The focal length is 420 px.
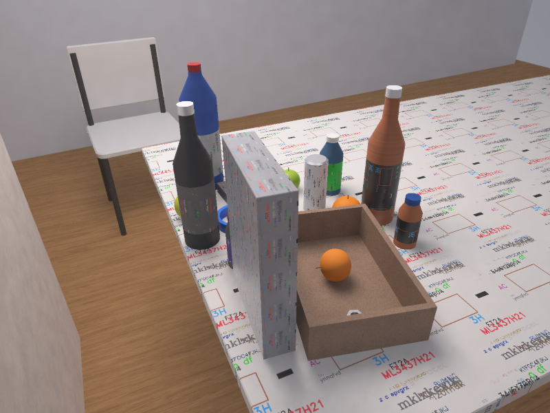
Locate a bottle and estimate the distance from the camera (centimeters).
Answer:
(195, 184), 79.6 centimeters

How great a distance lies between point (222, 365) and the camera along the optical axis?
148.1 centimetres

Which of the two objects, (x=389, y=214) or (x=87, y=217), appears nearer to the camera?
(x=389, y=214)

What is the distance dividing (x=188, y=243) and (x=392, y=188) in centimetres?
45.0

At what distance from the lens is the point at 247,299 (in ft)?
2.284

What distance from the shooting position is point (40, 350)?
1002 millimetres

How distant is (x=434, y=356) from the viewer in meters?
0.650

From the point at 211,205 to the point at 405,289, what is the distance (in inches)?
15.67

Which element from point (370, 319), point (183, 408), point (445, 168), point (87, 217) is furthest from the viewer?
point (87, 217)

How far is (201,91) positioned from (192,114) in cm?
22.6

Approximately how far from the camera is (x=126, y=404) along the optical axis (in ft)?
4.462

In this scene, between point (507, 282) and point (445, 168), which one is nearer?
point (507, 282)

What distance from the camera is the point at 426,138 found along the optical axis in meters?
1.352

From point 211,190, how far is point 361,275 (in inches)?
13.21

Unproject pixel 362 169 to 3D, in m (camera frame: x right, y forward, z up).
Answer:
(0.245, 1.174, 0.103)

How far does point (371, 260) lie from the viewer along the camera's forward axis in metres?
0.839

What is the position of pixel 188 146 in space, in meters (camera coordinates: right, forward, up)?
(-0.160, 0.773, 0.111)

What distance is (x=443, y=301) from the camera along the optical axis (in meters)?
0.746
